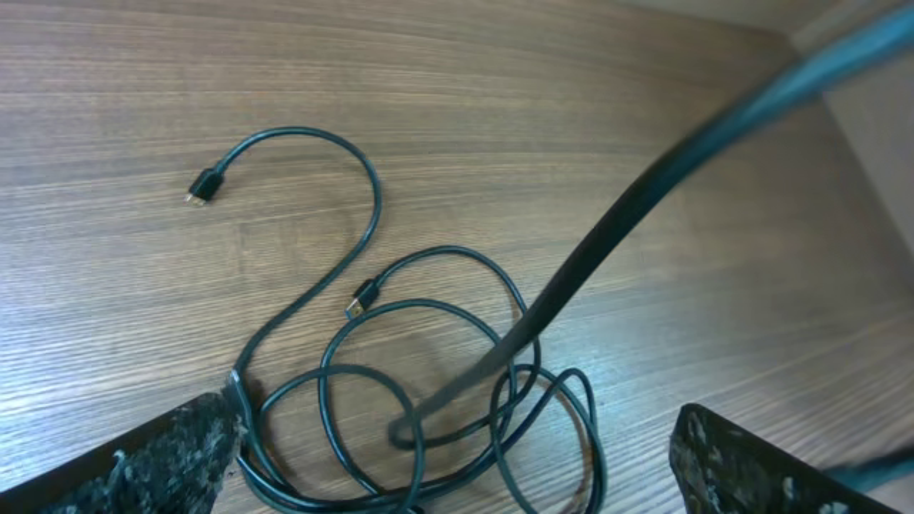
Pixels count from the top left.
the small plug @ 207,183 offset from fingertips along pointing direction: 23.7 centimeters.
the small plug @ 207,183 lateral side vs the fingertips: Left.
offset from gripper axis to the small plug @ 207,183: Left: 17.2 centimeters, then down: 2.1 centimeters.
